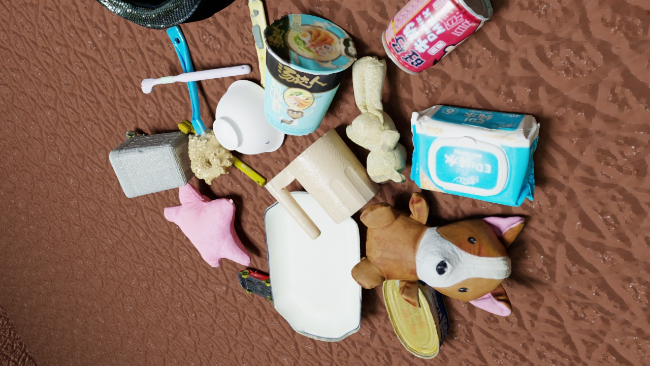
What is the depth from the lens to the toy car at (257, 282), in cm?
89.8
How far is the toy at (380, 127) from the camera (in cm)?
56.8
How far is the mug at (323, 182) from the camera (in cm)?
63.4
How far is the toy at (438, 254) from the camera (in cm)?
57.9
